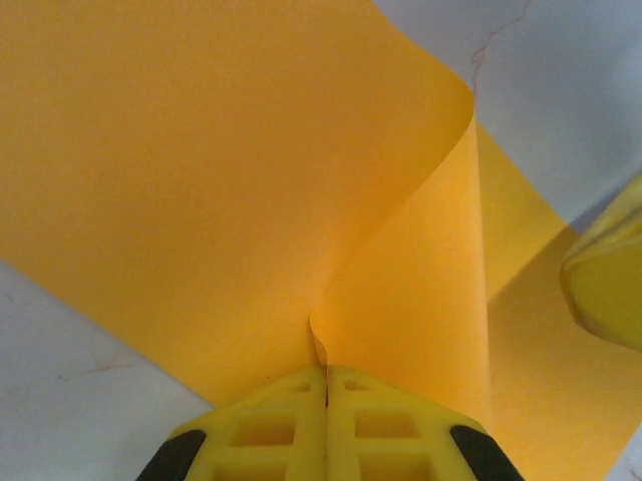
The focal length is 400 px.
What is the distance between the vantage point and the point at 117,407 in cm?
8.3

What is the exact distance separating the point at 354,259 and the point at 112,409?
63mm

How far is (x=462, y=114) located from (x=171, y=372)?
9.9 cm

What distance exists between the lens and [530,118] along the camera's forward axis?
0.382 feet

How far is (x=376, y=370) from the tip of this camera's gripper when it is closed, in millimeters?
12

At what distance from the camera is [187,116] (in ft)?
0.284

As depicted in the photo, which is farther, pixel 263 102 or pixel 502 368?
pixel 502 368

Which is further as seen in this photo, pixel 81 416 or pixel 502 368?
pixel 502 368

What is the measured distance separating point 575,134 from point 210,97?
11.0 centimetres

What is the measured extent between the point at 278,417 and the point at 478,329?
2.44 inches

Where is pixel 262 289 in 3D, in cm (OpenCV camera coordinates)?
(-1.4, 1.1, 9.2)

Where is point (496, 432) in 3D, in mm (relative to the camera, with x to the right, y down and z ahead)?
(50, 56, 113)

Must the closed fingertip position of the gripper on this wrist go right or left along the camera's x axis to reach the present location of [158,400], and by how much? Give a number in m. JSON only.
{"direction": "left", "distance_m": 0.037}

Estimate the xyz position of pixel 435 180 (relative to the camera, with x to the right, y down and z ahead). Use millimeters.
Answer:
(31, -16, 106)

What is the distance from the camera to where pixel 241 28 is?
90 mm

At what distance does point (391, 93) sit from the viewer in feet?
0.335

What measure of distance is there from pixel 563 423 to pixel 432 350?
0.194ft

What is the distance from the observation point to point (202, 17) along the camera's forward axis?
8.7 centimetres

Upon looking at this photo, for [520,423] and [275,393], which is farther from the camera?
[520,423]

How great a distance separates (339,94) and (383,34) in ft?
0.069

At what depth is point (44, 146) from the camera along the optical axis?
78 millimetres

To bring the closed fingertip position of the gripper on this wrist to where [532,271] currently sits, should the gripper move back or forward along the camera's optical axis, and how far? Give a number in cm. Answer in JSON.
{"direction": "forward", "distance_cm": 2.3}

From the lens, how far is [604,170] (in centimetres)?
12.6

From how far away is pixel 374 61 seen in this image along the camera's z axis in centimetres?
10.1

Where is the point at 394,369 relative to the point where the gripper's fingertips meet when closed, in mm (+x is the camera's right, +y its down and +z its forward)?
(16, -4, 2)
